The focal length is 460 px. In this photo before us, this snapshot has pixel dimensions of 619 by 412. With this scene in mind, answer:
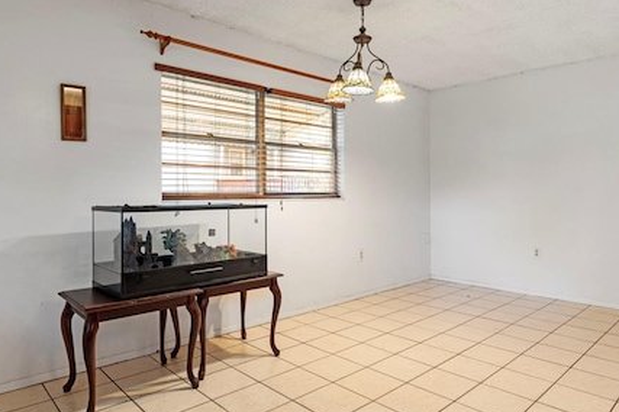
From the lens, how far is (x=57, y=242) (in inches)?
115

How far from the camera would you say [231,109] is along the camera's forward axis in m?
3.88

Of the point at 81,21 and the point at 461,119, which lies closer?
the point at 81,21

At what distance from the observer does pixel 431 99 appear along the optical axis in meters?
5.90

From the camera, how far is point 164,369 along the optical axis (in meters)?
3.11

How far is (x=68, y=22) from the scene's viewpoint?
2970mm

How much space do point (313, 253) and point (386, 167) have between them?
1463 mm

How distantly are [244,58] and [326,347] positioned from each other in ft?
7.99

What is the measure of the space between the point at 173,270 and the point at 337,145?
2.45m

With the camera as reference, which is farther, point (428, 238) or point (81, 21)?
point (428, 238)

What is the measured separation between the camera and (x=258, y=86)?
13.2 feet

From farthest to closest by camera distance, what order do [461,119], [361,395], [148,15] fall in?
[461,119]
[148,15]
[361,395]

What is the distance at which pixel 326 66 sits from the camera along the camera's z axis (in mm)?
4589

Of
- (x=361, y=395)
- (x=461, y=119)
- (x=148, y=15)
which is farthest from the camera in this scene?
(x=461, y=119)

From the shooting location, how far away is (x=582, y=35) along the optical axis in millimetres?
3816

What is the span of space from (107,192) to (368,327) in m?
2.33

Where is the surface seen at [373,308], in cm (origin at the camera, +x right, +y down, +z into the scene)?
(64, 101, 457)

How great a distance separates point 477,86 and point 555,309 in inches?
106

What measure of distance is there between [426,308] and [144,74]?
10.8ft

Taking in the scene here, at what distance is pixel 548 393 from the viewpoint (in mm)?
2622

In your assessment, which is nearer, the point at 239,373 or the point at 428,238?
the point at 239,373

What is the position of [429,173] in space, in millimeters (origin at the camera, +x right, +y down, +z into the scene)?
(1586, -431, 5925)

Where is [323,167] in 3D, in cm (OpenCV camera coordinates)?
(16, -40, 468)
